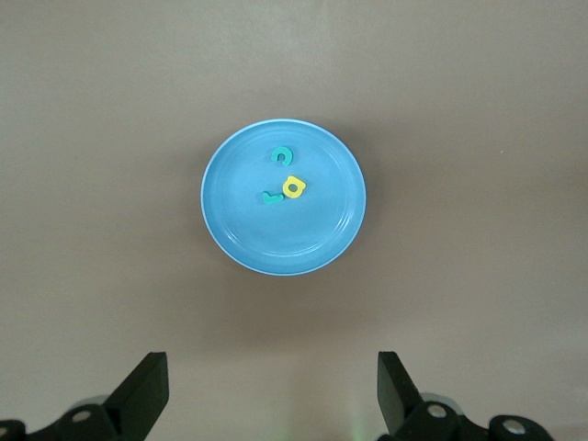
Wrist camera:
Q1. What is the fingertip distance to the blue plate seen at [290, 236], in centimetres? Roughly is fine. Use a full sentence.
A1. Distance from the claw tips to the blue plate seen at [290, 236] is estimated at 30cm.

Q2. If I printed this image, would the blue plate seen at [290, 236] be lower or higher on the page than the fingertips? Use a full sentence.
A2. In the image, the blue plate seen at [290, 236] appears higher than the fingertips.

